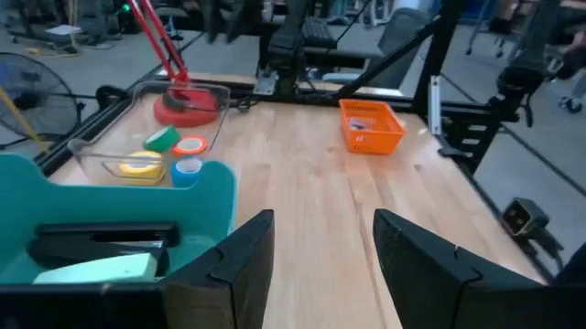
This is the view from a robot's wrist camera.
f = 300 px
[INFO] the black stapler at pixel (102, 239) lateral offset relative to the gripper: 9 inches to the left
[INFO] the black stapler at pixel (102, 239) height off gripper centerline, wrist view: 6 inches down
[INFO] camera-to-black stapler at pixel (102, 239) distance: 14 inches
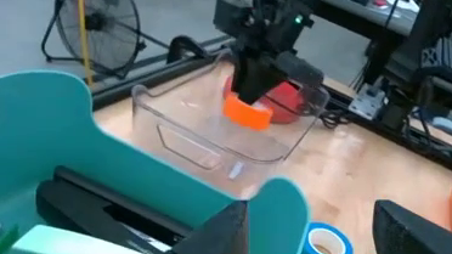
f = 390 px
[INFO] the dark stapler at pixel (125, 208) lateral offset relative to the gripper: 6 inches to the left
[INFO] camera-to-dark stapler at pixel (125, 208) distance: 14 inches
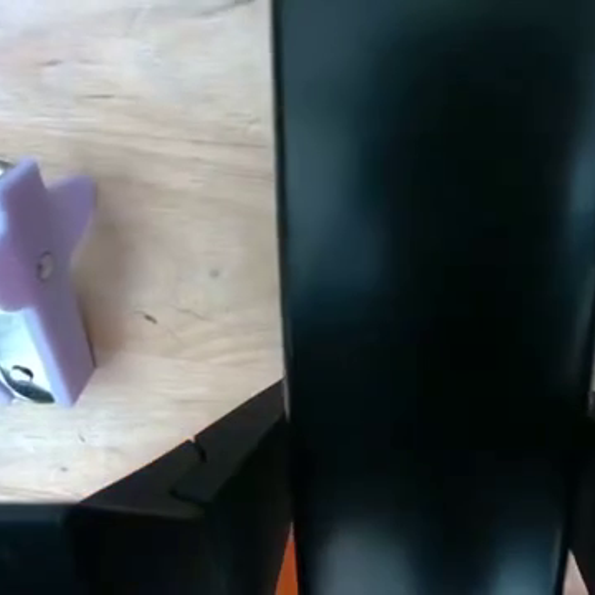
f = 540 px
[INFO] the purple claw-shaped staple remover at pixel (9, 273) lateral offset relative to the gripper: 3 inches to the left
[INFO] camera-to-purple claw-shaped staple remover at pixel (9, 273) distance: 3 inches
